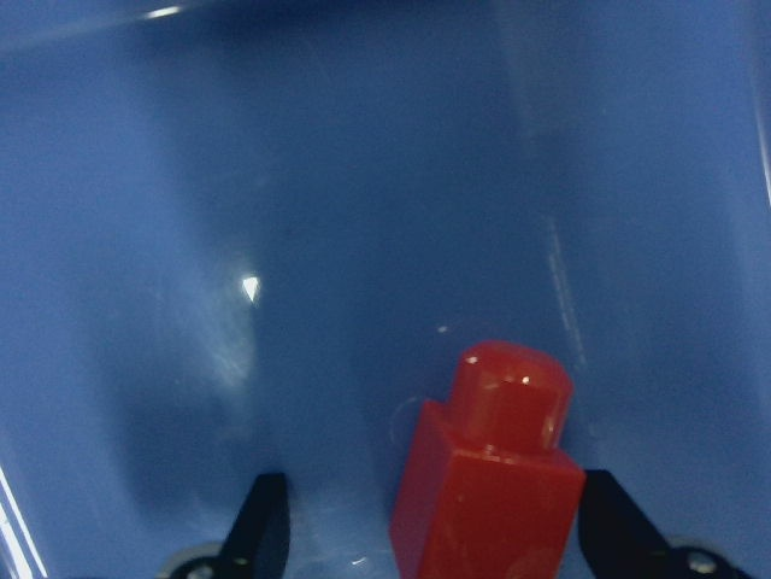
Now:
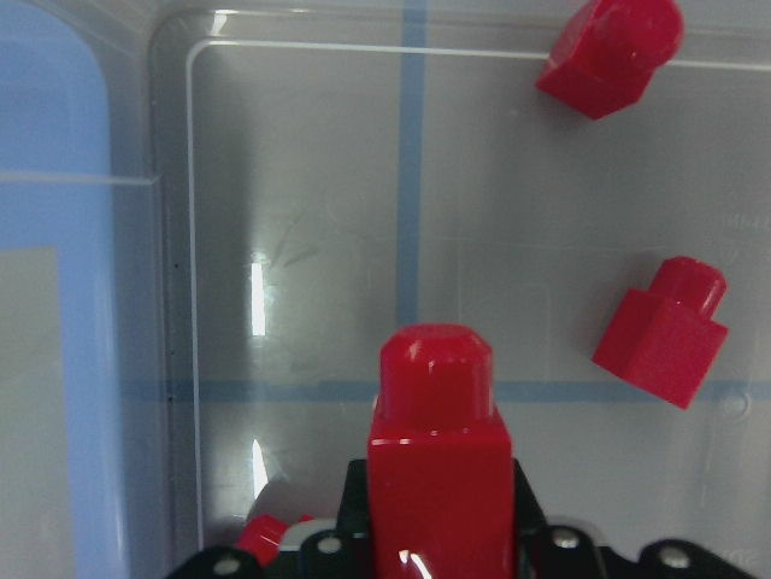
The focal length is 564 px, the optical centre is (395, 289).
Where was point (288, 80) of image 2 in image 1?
out of view
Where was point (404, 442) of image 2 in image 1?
moved
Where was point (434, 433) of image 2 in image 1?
moved
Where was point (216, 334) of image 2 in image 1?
out of view
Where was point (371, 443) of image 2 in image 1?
moved
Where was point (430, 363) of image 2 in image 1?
moved
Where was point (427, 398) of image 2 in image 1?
moved
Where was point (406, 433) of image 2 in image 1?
moved
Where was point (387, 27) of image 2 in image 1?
out of view
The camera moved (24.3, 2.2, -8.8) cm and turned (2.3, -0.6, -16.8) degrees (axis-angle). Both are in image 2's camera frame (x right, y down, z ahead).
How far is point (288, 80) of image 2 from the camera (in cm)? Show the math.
Same point in image 1: out of view, so can't triangulate
Estimated depth ~ 23.6 cm
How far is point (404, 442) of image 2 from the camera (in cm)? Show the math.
Same point in image 1: it moved, so can't triangulate
Estimated depth ~ 12.9 cm
